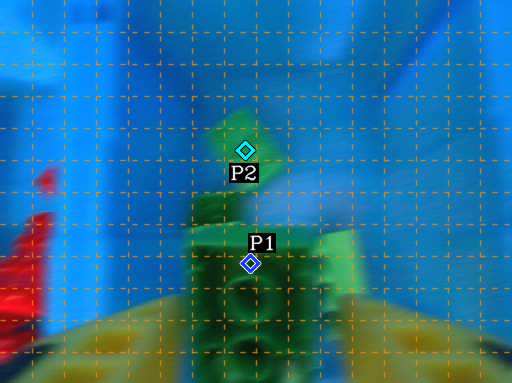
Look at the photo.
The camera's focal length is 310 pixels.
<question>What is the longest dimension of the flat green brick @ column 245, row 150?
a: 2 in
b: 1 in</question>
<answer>a</answer>
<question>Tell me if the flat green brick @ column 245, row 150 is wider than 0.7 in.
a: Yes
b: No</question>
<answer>a</answer>
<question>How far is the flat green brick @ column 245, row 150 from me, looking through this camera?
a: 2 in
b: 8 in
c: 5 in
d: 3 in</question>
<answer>b</answer>
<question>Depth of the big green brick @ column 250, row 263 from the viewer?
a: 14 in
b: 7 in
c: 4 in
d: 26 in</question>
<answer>c</answer>
